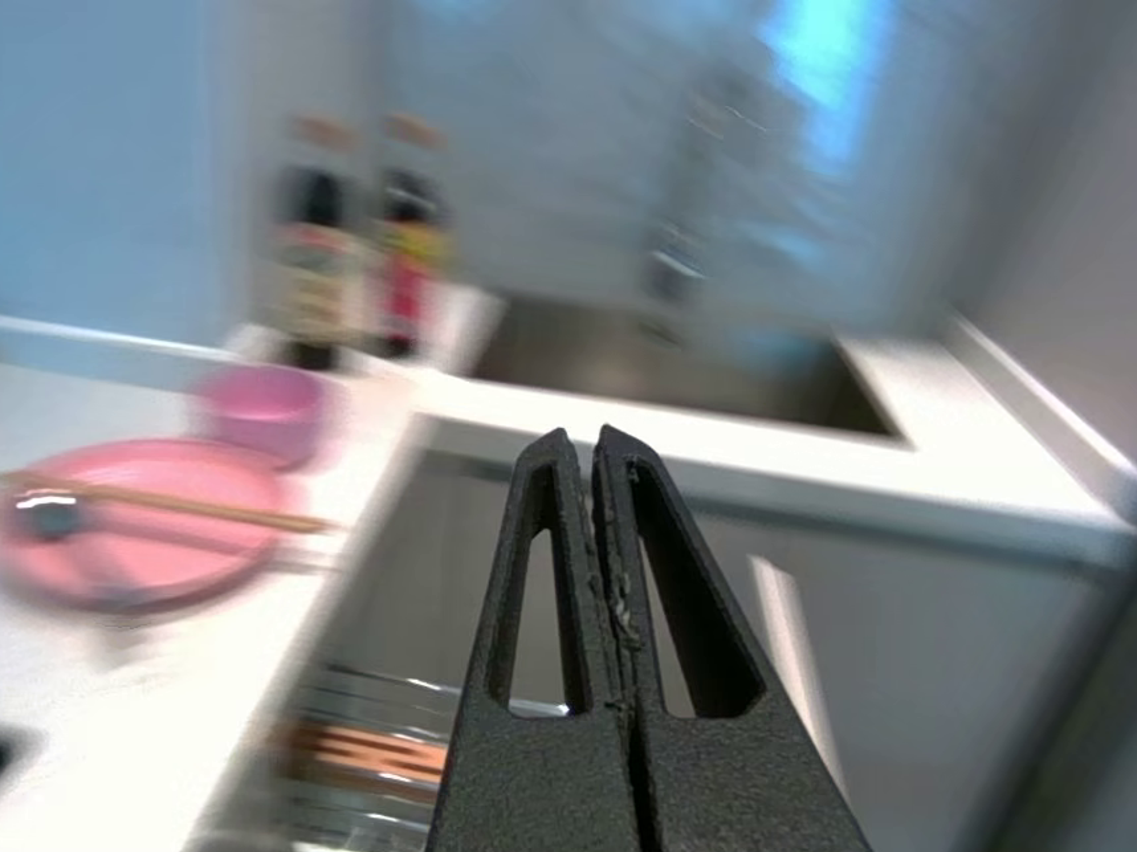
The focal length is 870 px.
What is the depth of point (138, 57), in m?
0.661
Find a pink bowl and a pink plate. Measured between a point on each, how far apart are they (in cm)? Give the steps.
Pink bowl: pixel (261, 399), depth ≈ 75.0 cm
Pink plate: pixel (184, 554), depth ≈ 59.6 cm
Difference across the image ≈ 12.3 cm
Depth difference = 75.0 - 59.6 = 15.4 cm
Straight-line distance = √(difference across the image² + depth difference²) = √(12.3² + 15.4²) = 19.7 cm
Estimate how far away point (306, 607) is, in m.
0.569
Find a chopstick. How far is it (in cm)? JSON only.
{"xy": [267, 518], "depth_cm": 62.7}
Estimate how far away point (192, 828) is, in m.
0.407
